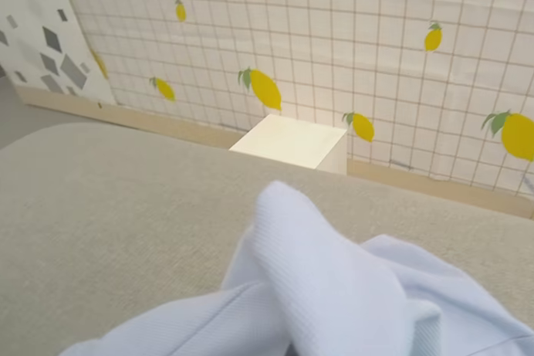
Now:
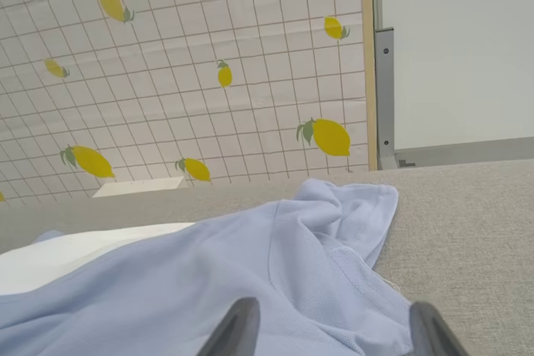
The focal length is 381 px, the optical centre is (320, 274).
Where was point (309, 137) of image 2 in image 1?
[495, 129]
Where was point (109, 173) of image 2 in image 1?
[277, 105]
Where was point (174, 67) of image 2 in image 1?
[382, 16]
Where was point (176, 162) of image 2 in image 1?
[345, 114]
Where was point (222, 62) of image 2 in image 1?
[436, 23]
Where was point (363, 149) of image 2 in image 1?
out of view
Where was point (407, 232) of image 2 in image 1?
out of view
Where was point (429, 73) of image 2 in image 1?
out of view
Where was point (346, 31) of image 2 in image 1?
out of view
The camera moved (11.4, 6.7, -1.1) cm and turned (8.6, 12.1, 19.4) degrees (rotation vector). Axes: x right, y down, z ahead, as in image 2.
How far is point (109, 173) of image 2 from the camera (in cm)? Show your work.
Match in image 1: (277, 105)
Lens distortion: small
Corrected for the turn = (277, 105) rotated by (-8.6, -12.1, -19.4) degrees = (152, 198)
Parallax in x = 152 - 109 = 43 px
Pixels from centre = 152 - 320 = -168 px
Depth = (focal length * move right - pixels from centre * move ahead) / parallax = (381 * 11.4 - (-168) * (-1.1)) / 43 = (4343.4 - 184.8) / 43 = 4158.6 / 43 = 96.7 cm
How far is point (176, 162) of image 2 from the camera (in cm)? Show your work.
Match in image 1: (345, 114)
Lens distortion: small
Corrected for the turn = (345, 114) rotated by (-8.6, -12.1, -19.4) degrees = (222, 188)
Parallax in x = 222 - 176 = 46 px
Pixels from centre = 222 - 320 = -98 px
Depth = (focal length * move right - pixels from centre * move ahead) / parallax = (381 * 11.4 - (-98) * (-1.1)) / 46 = (4343.4 - 107.8) / 46 = 4235.6 / 46 = 92.1 cm
